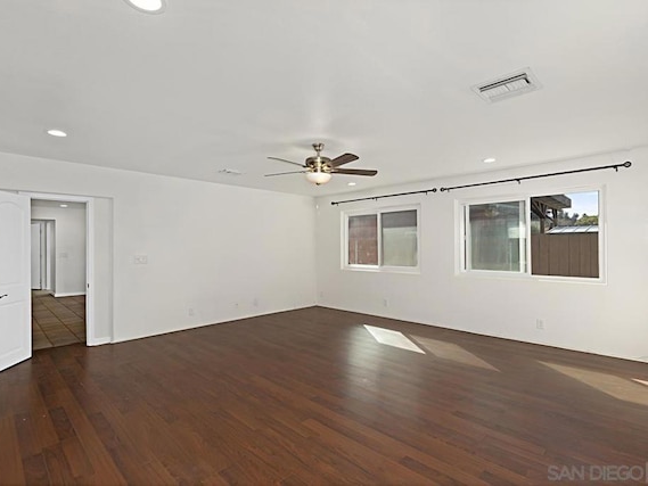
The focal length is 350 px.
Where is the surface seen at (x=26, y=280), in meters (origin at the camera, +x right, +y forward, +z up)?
(-3.72, 4.40, -0.47)

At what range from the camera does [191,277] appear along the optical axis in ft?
19.4

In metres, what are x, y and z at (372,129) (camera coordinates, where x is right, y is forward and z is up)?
(0.46, 3.28, 1.08)

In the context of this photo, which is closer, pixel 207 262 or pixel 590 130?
pixel 590 130

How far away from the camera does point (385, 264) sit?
6.82 metres

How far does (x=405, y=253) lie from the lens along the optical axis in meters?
6.48

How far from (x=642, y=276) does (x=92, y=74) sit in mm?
5651

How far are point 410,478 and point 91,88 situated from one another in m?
3.33

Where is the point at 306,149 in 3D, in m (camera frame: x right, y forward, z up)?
(-0.19, 3.90, 1.05)

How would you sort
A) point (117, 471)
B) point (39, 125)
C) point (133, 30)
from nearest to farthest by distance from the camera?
point (133, 30), point (117, 471), point (39, 125)

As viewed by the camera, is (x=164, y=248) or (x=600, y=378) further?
(x=164, y=248)

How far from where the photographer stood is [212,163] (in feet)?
15.5

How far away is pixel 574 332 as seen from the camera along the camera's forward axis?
4453mm

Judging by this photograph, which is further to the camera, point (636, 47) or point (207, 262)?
point (207, 262)

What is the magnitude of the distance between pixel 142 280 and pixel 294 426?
3778mm

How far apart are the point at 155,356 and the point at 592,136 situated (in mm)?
5557

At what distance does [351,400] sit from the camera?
312cm

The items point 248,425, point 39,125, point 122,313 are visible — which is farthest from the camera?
point 122,313

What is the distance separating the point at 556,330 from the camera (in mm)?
4603

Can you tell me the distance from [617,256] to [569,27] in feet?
11.5

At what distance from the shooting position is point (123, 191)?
5.17 meters

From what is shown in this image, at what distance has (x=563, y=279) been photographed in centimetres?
460

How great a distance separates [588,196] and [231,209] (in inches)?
216
